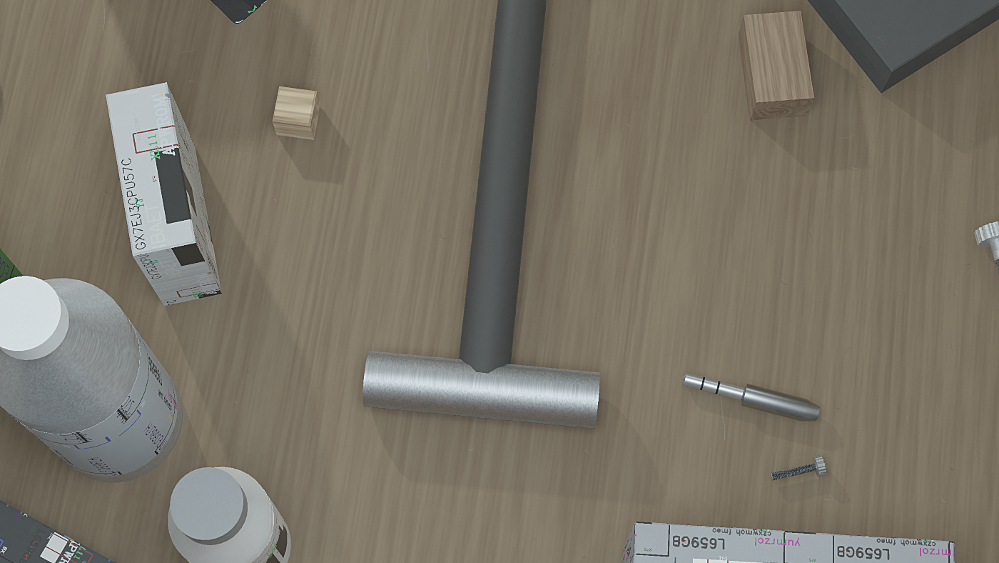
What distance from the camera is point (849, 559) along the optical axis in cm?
71.6

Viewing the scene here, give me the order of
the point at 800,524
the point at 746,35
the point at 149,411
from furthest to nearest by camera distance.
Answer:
the point at 746,35 > the point at 800,524 > the point at 149,411

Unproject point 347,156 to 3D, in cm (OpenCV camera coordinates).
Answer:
(-7.7, -6.3, 85.4)

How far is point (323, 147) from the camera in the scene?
855 mm

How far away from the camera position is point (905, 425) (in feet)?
2.659

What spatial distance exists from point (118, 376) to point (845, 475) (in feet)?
1.127

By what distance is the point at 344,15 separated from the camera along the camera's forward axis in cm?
87.9

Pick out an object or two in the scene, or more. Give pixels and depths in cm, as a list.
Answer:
- plug (758, 398): 80.4 cm
- hammer (494, 268): 80.8 cm

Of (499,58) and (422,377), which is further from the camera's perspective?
(499,58)

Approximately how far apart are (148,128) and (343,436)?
172mm

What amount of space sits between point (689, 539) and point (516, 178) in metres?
0.205

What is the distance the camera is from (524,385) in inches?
31.08

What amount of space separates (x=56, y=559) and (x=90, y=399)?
0.124m

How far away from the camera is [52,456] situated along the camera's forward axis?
80.6cm

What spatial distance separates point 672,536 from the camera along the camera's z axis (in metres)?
0.719

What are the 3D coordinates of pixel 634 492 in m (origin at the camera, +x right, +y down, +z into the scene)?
(0.064, 0.100, 0.800)

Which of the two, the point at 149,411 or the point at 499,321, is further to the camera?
the point at 499,321

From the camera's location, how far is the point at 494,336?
799mm
